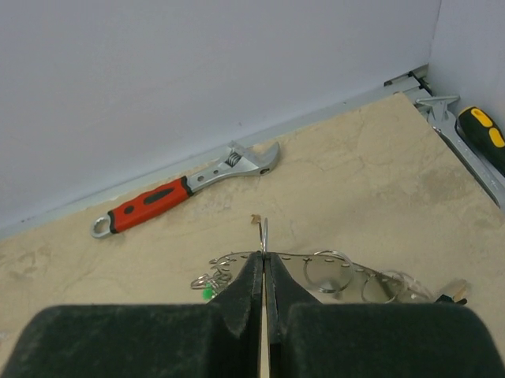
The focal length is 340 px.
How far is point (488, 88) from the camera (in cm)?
37.6
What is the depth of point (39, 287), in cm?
40.3
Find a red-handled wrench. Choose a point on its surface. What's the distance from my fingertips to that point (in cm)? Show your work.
Where the fingertips would meet: at (264, 254), depth ≈ 14.8 cm
Red-handled wrench: at (241, 163), depth ≈ 42.1 cm
Forward = object depth − fingertip depth = 42.1 − 14.8 = 27.3 cm
Right of the fingertips ≈ -3.3 cm
Down from the fingertips ≈ -6.3 cm
Total distance = √(forward² + right² + down²) = √(27.3² + (-3.3)² + (-6.3)²) = 28.2 cm
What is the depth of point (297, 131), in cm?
44.8
